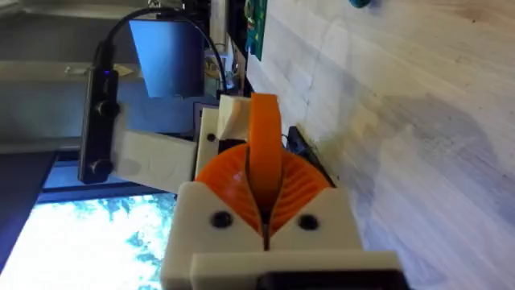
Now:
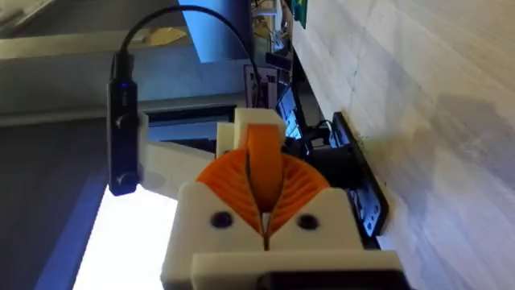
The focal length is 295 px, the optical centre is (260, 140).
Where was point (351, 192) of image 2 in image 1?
hidden
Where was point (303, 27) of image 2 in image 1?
[259, 60]
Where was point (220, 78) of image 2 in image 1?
[166, 117]
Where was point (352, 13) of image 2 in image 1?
[306, 40]
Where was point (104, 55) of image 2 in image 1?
[37, 86]
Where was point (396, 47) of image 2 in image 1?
[345, 59]
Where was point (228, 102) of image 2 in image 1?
hidden
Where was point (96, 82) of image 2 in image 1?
[24, 113]
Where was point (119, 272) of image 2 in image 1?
out of view
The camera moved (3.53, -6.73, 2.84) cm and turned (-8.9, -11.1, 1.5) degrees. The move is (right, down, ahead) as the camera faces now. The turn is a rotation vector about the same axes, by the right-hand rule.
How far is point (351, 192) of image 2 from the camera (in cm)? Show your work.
Match in image 1: hidden, so can't triangulate
Depth ≈ 45.0 cm
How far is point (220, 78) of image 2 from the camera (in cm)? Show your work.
Match in image 1: (166, 117)
Lens distortion: small
With the camera's turn undone = (166, 117) rotated by (8.9, 11.1, -1.5) degrees = (224, 74)
Disparity in x = 224 - 220 = 4 px, too small to triangulate
Depth ≈ 365.9 cm
